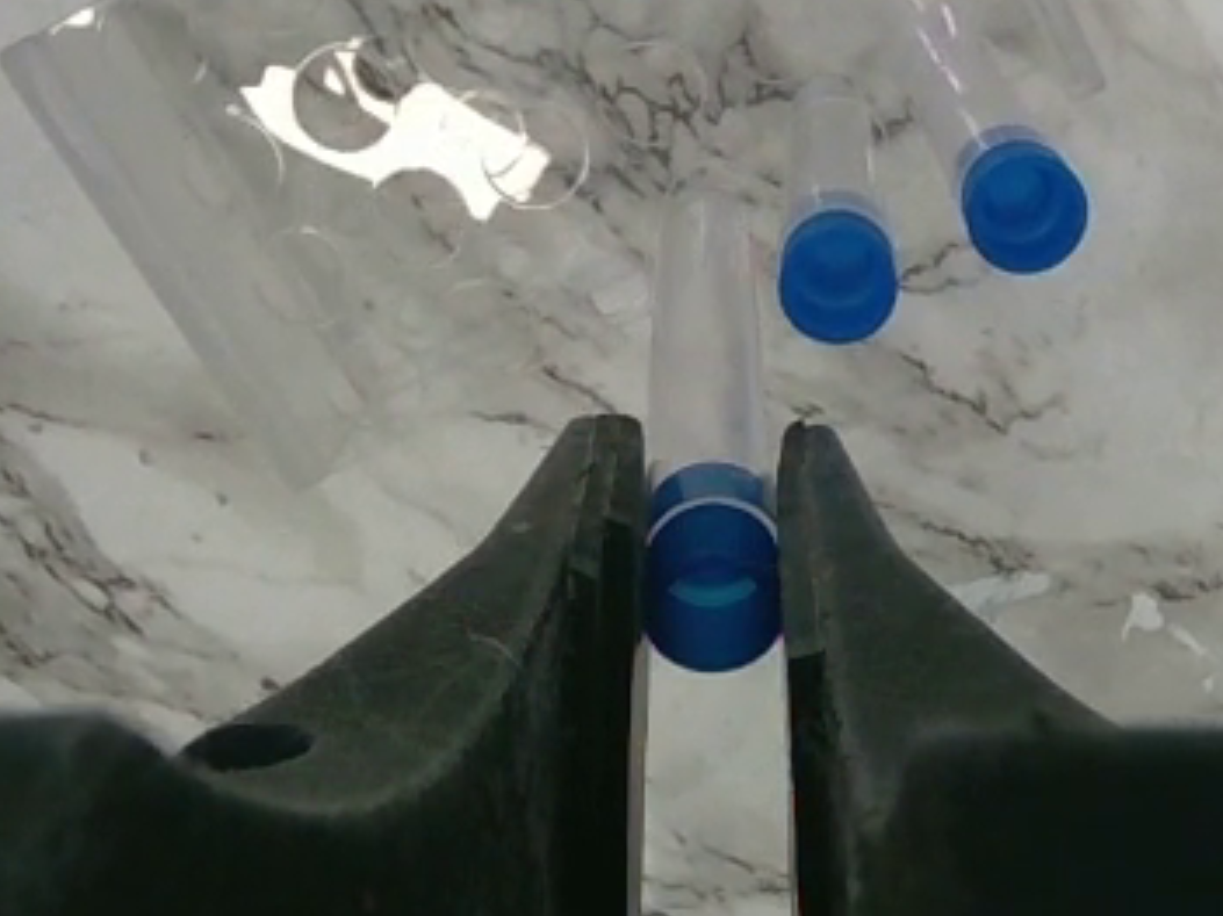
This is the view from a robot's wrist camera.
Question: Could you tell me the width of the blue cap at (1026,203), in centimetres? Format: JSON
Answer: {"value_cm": 1.4}

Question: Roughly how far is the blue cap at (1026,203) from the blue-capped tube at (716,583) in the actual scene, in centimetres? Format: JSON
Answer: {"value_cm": 5.5}

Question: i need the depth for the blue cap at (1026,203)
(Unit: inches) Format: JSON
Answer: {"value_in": 6.1}

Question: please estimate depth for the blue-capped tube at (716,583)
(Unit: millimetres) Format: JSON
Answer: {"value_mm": 123}

